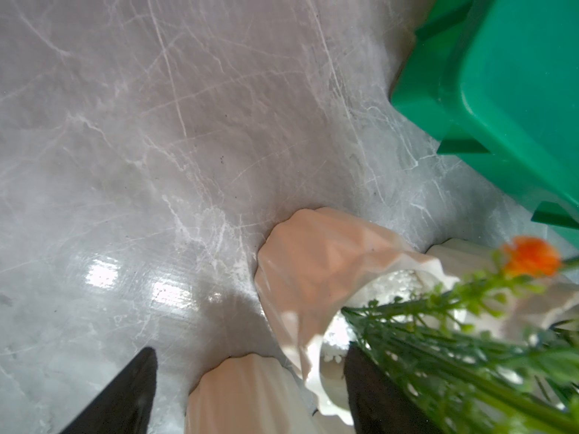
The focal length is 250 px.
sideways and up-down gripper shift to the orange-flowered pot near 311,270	right 2.8 cm; up 1.4 cm
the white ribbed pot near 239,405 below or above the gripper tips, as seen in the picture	below
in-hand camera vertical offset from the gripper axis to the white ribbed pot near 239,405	down 8.0 cm
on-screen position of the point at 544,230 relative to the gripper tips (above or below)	above
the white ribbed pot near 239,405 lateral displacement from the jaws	left 0.9 cm
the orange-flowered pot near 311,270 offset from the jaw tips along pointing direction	3.4 cm
